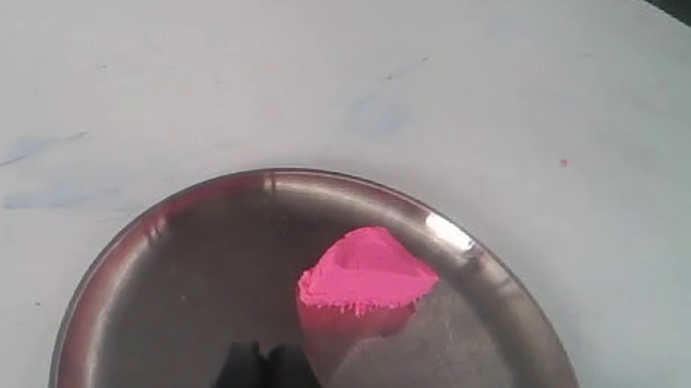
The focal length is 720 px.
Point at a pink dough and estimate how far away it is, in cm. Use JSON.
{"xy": [365, 274], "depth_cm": 39.1}
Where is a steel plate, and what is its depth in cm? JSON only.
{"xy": [196, 277], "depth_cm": 37.9}
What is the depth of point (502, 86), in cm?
53.5
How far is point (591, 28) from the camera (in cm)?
60.5
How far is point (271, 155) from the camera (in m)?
0.453
